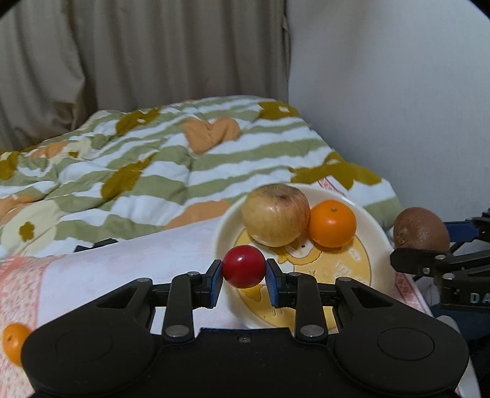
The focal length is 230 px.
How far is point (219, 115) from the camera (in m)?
0.932
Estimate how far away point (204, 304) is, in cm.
10.4
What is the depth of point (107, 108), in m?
1.031
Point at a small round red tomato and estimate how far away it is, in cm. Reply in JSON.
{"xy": [244, 263], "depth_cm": 13.9}
